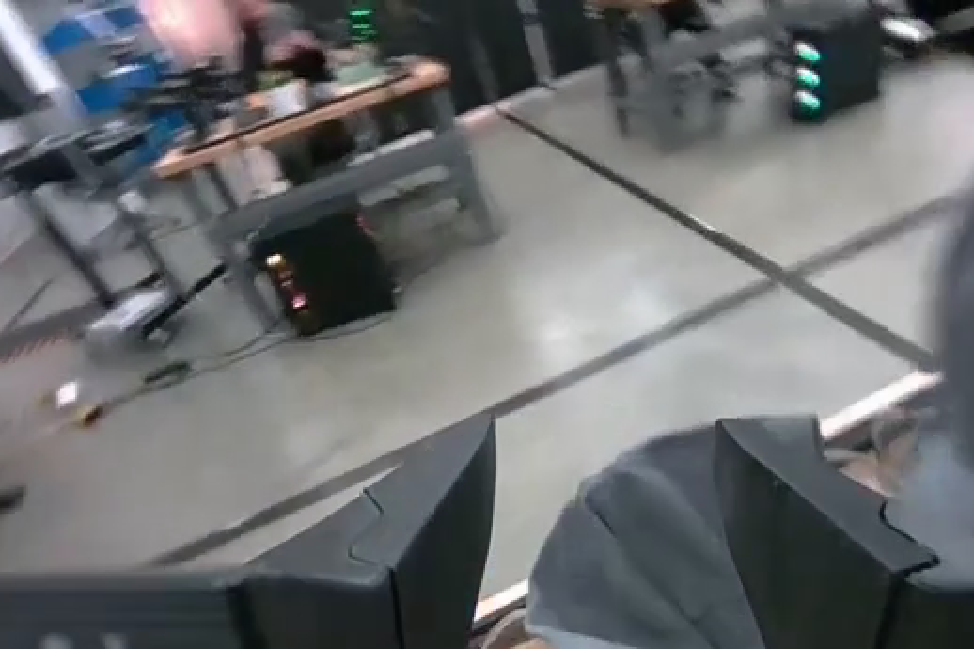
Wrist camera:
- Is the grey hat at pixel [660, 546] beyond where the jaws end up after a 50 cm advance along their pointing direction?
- No
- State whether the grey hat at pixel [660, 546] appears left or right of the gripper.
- Right, as far as I can tell.
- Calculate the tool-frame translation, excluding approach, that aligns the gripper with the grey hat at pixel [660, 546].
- Go 4.7 cm to the right and 17.3 cm down.
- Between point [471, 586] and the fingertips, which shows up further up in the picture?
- In the picture, the fingertips appear further up.
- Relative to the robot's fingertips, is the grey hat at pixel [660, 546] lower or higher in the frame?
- The grey hat at pixel [660, 546] is lower in the frame.
